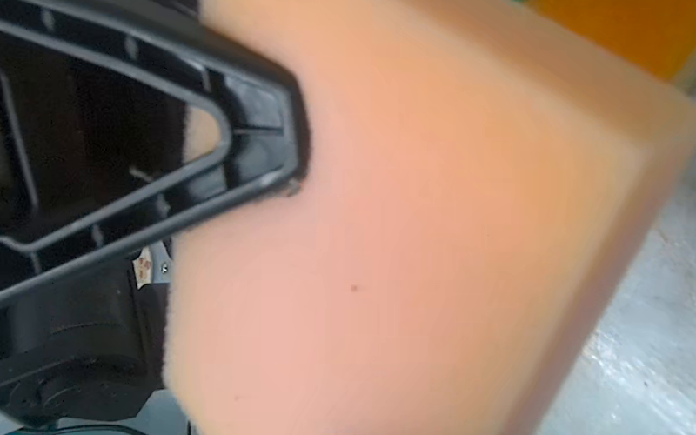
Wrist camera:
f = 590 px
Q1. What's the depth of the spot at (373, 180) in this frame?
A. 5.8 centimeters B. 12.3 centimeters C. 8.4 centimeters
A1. C. 8.4 centimeters

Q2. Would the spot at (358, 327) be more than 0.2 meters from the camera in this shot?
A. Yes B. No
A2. B. No

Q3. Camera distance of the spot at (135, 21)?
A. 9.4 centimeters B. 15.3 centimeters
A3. A. 9.4 centimeters

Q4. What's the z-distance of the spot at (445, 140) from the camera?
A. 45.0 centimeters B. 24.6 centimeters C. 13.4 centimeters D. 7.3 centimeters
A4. D. 7.3 centimeters

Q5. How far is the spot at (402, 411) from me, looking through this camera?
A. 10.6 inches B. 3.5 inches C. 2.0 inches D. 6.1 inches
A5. B. 3.5 inches

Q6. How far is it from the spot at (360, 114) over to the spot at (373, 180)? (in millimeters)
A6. 9 millimeters.

